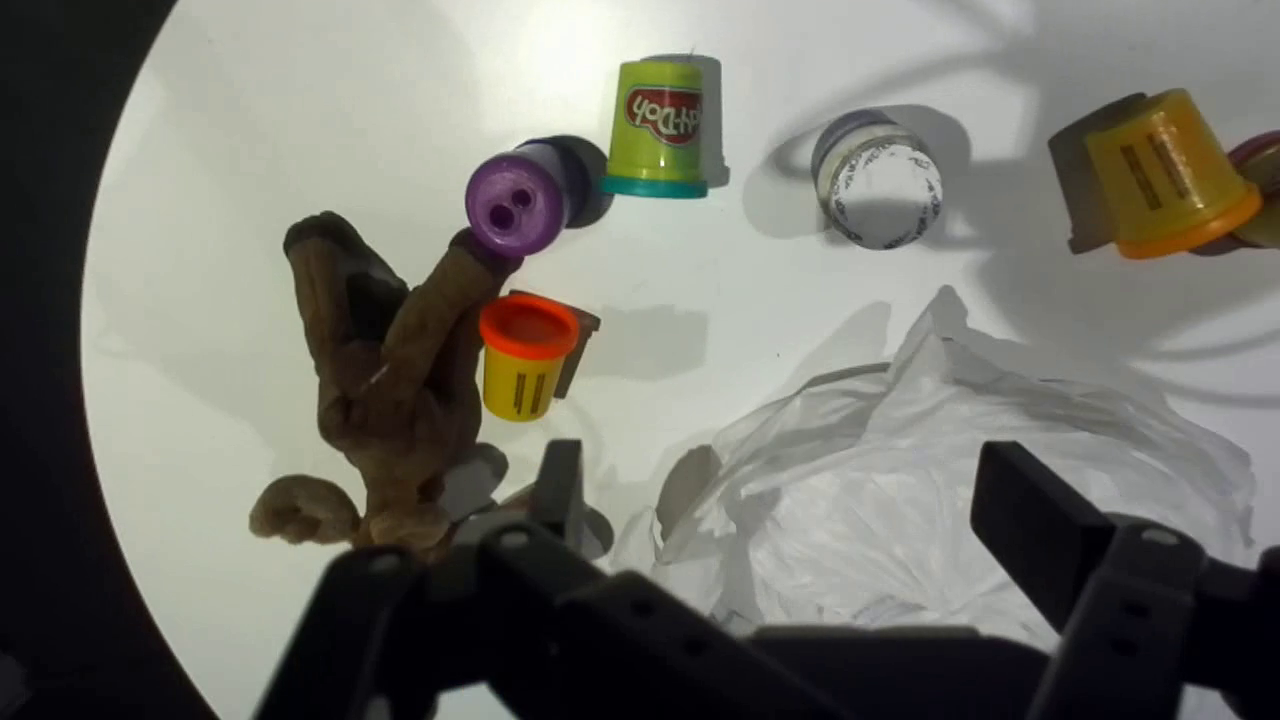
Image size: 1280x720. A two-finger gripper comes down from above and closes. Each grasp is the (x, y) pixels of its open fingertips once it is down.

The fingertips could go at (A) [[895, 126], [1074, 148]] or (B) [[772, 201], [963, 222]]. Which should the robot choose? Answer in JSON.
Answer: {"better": "B", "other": "finger_hits_object"}

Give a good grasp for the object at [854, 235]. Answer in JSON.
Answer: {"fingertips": [[800, 221], [948, 130]]}

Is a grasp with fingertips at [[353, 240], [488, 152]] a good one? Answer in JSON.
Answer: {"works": false, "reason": "finger_hits_object"}

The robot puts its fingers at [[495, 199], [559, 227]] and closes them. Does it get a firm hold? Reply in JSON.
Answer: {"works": false, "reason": "too_narrow"}

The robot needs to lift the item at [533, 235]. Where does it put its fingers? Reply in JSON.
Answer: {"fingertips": [[488, 133], [575, 252]]}

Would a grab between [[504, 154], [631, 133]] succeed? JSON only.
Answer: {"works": false, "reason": "finger_hits_object"}

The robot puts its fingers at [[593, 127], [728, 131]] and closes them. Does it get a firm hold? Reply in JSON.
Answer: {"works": true}

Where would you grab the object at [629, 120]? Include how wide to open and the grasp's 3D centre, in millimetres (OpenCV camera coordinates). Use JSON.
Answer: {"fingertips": [[595, 122], [728, 127]], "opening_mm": 60, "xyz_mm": [7, -108, 329]}

